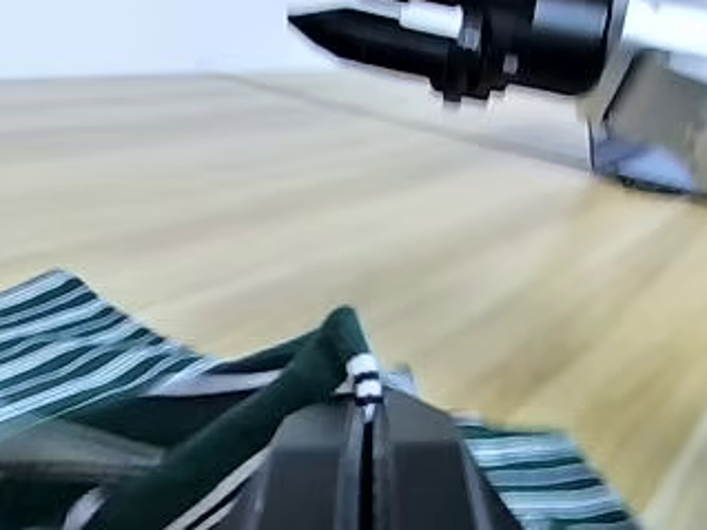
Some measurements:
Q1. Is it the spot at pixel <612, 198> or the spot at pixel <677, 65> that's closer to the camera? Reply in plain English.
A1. In the comparison between the spot at pixel <612, 198> and the spot at pixel <677, 65>, the closer to the camera is the spot at pixel <677, 65>.

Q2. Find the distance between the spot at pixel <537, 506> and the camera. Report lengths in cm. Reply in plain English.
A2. The spot at pixel <537, 506> is at a depth of 23.6 centimetres.

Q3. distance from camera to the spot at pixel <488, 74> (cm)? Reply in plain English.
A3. Looking through the camera, the spot at pixel <488, 74> is about 35.7 centimetres away.

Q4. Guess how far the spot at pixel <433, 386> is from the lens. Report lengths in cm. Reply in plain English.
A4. The spot at pixel <433, 386> lies at roughly 36.5 centimetres from the camera.

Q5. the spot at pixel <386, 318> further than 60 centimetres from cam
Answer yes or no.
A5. no

